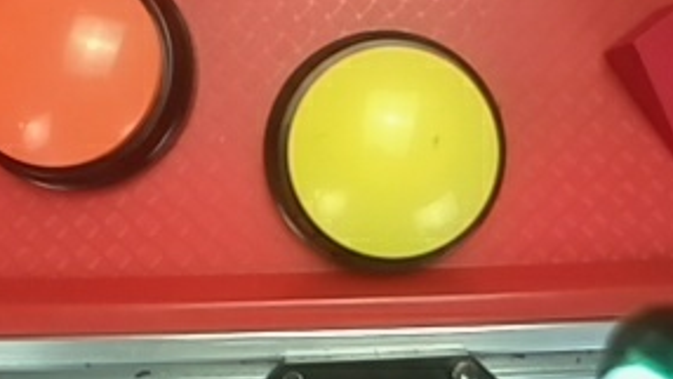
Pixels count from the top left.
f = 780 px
If the yellow button @ (384, 149) were stacked directly on top of the orange button @ (62, 62), which way would the yellow button @ (384, 149) have to shift sideways in the image: right or left?
Answer: left
If a person has spotted the orange button @ (62, 62), is looking leftward in the picture the right advice for finding the yellow button @ (384, 149)?
Answer: no
For the red tray @ (189, 307) to come late in a sideways sweep across the picture, which side should the sweep start on, right or left?
Answer: right
